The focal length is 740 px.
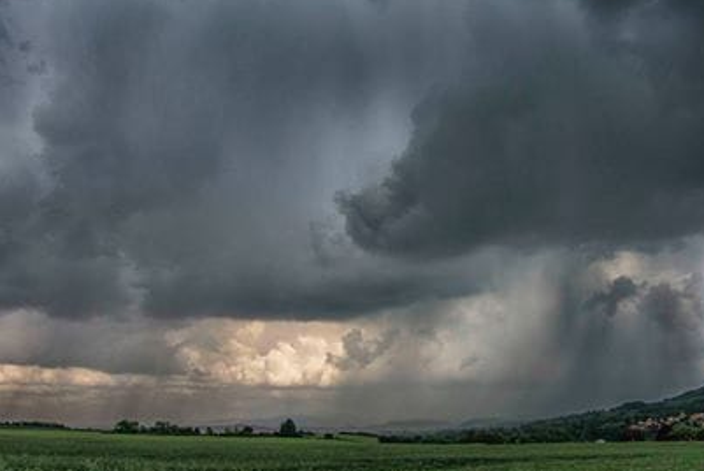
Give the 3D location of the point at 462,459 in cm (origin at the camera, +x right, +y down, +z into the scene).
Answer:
(549, 1112, 3574)

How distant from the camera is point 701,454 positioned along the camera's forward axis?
1396 inches

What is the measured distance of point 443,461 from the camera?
1347 inches

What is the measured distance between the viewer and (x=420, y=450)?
47497mm

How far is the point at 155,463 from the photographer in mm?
27659

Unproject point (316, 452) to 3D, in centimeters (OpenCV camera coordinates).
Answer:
(-197, 1285, 4351)

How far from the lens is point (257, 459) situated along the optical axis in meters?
34.0

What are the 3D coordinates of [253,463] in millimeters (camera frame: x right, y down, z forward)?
(-3945, 9392, 30591)

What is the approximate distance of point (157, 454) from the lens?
1506 inches

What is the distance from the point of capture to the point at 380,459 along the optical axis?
34618 mm

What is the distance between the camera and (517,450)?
162 ft

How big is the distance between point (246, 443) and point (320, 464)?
3264 cm

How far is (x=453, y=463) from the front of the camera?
109 ft

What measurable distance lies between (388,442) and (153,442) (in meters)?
24.0
